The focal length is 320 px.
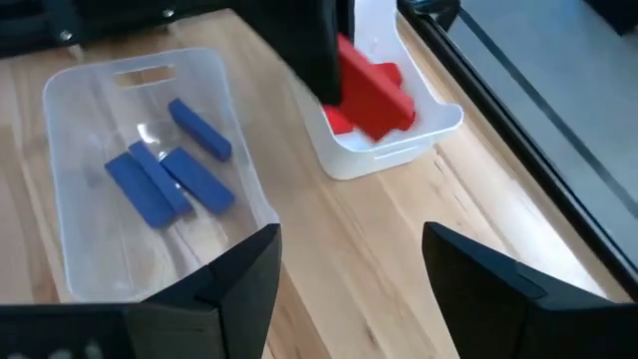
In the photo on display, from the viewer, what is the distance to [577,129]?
5.610 feet

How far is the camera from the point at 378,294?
31.2 centimetres

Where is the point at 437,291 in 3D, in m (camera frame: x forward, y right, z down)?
(0.095, 0.033, 0.033)

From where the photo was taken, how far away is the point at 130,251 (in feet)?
0.943

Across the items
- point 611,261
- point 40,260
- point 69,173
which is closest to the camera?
point 40,260

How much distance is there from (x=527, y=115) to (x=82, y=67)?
6.269 feet

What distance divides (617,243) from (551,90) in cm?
179.6

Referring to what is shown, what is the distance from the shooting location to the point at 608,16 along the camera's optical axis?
2145mm

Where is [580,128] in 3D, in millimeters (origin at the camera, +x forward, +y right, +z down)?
(1718, 1366, -281)

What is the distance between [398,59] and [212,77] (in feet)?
0.699

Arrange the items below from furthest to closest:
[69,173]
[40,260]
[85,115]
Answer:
[85,115] > [69,173] > [40,260]

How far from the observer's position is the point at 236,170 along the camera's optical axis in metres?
0.337

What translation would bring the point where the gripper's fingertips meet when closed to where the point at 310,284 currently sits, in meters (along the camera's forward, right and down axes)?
(0.195, -0.025, 0.079)

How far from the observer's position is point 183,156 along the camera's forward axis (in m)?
0.313

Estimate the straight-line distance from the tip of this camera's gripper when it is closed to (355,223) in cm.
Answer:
23.0

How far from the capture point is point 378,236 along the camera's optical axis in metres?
0.336

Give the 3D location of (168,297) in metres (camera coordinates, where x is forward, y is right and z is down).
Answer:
(0.061, -0.030, 0.022)

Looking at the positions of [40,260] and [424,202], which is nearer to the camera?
[40,260]

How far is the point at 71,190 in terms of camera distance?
29.9 centimetres

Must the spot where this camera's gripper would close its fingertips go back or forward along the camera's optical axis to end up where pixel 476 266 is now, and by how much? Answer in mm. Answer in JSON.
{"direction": "back", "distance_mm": 35}

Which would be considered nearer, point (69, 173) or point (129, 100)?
point (69, 173)

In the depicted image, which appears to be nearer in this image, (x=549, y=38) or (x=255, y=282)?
(x=255, y=282)

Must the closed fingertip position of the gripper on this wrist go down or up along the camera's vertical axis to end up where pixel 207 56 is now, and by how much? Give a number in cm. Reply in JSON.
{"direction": "up", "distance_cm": 12.9}

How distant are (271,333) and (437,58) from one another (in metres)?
0.410

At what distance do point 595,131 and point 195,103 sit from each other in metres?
2.114

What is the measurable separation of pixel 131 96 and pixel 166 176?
122mm

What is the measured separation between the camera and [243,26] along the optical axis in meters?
0.417
